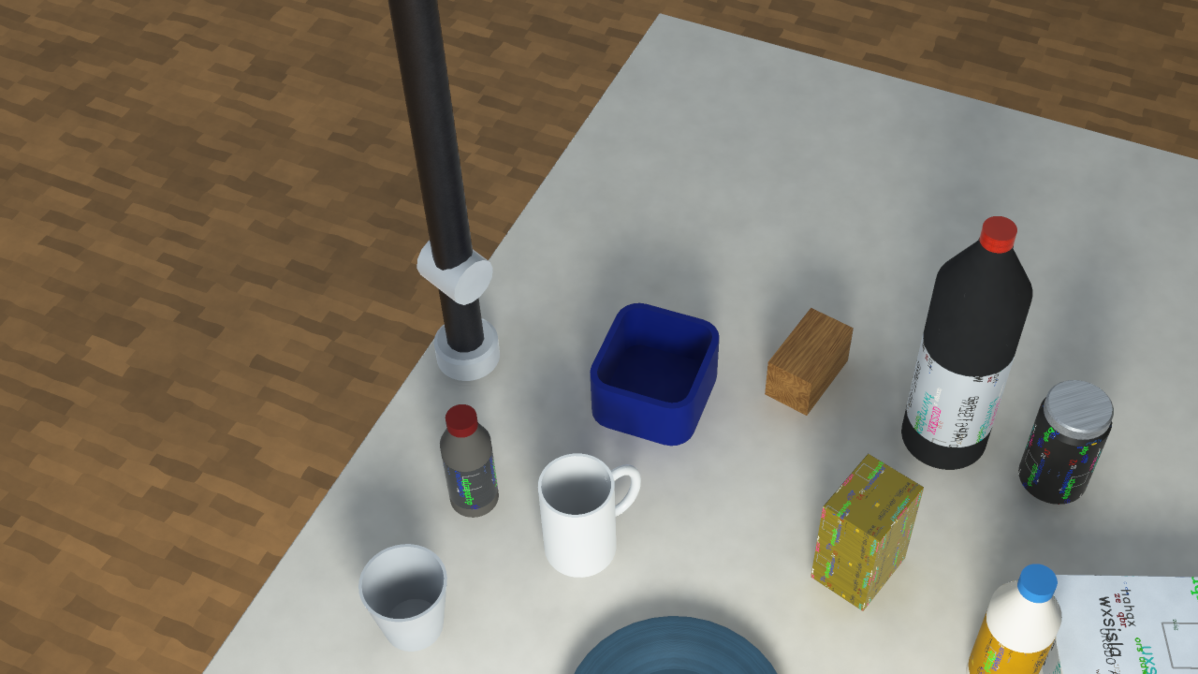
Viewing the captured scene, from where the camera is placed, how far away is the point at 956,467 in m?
1.481

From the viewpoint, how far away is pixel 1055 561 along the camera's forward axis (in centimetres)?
141.3

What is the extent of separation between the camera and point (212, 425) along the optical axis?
2.395m

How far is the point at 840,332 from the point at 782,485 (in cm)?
17.8

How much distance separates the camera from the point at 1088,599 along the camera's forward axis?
1320 millimetres

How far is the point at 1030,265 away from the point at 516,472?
64.2cm

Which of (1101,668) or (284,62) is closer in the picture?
(1101,668)

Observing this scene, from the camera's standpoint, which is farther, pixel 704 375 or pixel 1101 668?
pixel 704 375

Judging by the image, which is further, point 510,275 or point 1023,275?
point 510,275

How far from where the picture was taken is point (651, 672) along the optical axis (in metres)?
1.345

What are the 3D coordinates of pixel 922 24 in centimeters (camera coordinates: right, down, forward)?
(67.0, -64.7, 300.4)

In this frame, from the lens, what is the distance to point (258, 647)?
54.17 inches

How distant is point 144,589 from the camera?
2.202 m

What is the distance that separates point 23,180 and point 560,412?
5.487ft

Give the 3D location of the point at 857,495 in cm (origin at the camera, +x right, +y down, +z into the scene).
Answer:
(23.5, 14.4, 131.7)

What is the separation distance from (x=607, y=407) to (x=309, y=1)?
6.231 ft

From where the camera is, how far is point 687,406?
146.7cm
